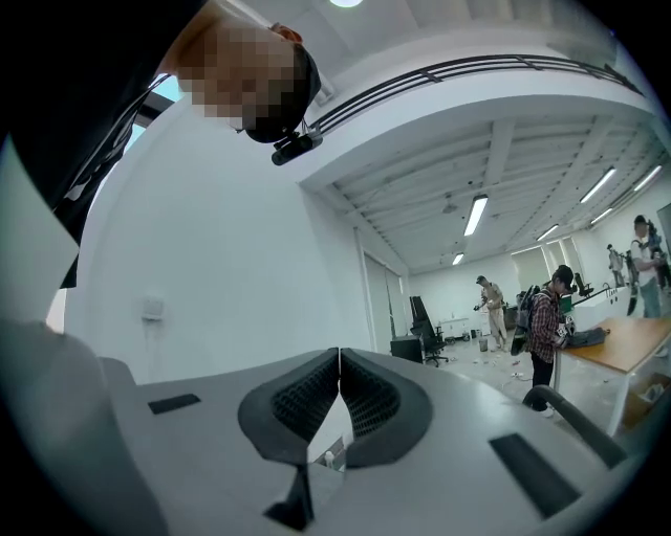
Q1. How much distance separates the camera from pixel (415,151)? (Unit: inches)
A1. Roughly 49.5 inches

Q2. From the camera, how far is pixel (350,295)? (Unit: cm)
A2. Roughly 167.7 centimetres

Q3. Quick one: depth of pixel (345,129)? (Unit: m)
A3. Roughly 1.115 metres

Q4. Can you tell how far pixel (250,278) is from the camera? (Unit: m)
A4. Roughly 0.775 metres

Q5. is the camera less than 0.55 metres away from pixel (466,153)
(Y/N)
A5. N

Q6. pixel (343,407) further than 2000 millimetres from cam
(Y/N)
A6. N

